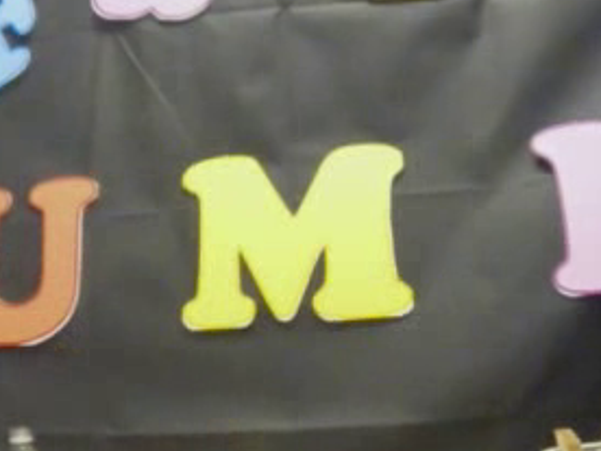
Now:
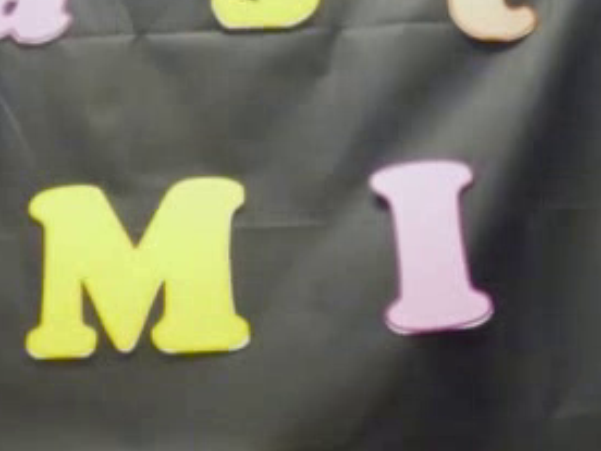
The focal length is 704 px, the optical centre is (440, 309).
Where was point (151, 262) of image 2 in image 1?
[309, 231]
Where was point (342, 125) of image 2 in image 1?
[498, 89]
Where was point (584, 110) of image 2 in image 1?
out of view
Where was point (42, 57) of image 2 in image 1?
[185, 33]
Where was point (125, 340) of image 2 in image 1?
[285, 310]
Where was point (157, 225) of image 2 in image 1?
[315, 193]
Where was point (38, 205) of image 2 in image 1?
[190, 178]
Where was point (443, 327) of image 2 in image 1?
out of view
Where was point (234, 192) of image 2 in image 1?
[392, 159]
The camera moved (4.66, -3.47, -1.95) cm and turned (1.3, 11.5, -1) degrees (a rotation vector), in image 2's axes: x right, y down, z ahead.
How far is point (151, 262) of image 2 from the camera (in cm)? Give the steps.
Same point in image 1: (309, 231)
Lens distortion: too large to triangulate
Estimated depth ≈ 101.8 cm
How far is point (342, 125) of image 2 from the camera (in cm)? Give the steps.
Same point in image 1: (498, 89)
Lens distortion: too large to triangulate
Estimated depth ≈ 110.2 cm
